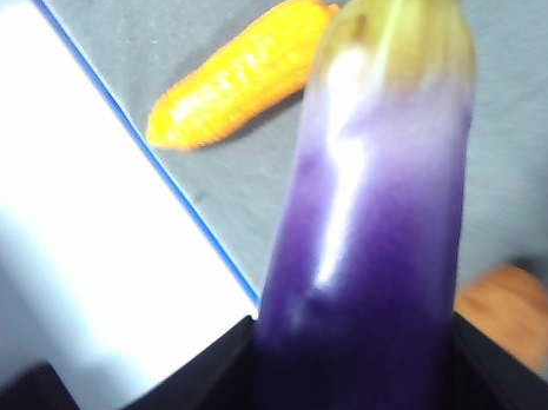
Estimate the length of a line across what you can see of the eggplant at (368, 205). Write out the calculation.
Real size ≈ 3.2 cm
Edges: (286, 201), (460, 210)
Size in pixels = √((460 − 286)² + (210 − 201)²) = 174 px
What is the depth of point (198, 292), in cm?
33.6
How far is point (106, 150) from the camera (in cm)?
34.7
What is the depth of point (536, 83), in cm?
31.8
